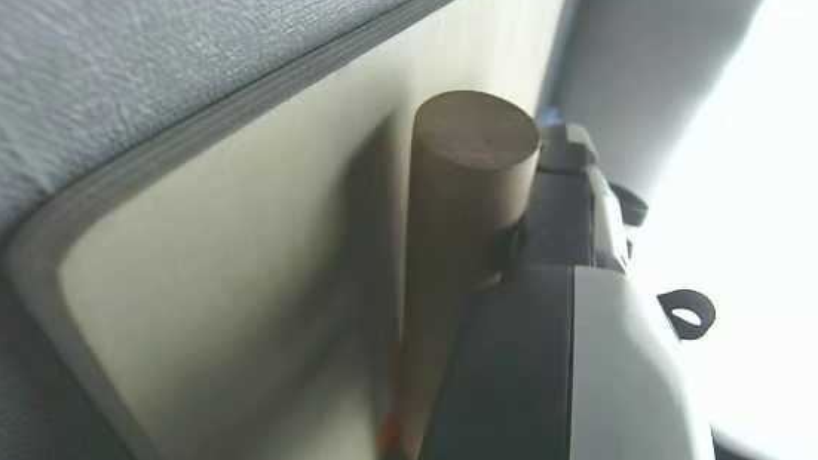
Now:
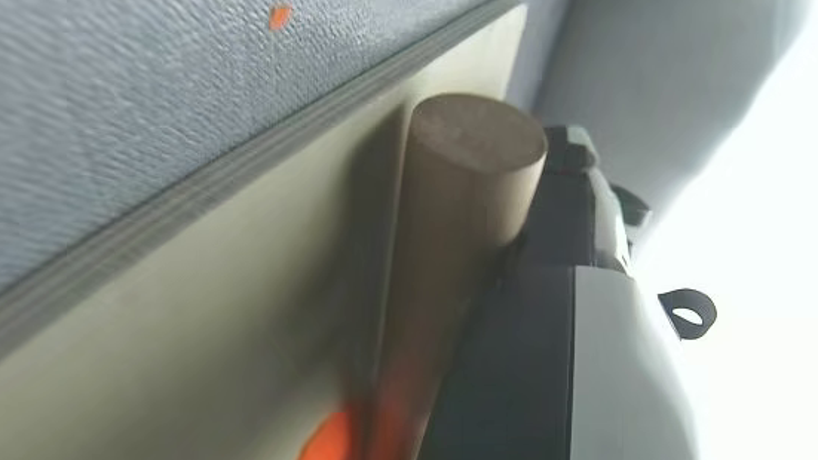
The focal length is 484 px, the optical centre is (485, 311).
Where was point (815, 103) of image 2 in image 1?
[805, 20]
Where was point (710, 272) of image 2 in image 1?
[727, 186]
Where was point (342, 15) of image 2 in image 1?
out of view
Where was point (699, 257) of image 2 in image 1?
[717, 172]
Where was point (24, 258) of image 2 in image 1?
out of view
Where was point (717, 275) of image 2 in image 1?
[733, 188]
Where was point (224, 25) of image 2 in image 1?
out of view
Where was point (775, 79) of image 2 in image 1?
[770, 2]
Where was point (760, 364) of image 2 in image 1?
[778, 272]
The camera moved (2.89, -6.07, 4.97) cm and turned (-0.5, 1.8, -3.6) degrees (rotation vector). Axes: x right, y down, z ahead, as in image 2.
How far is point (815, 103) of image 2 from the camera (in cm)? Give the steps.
Match in image 1: (805, 20)
Lens distortion: too large to triangulate
Estimated depth ~ 23.0 cm
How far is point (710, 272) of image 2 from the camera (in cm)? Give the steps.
Match in image 1: (727, 186)
Lens distortion: small
Corrected for the turn = (727, 186) rotated by (0.5, -1.8, 3.6) degrees = (716, 198)
Shift in y = 198 - 272 = -74 px
Pixels from centre = 198 - 311 = -113 px
Depth = (focal length * move down - pixels from centre * move ahead) / shift = (484 * (-6.07) - (-113) * 4.97) / (-74) = (-2937.88 - (-561.61)) / (-74) = -2376.27 / (-74) = 32.1 cm
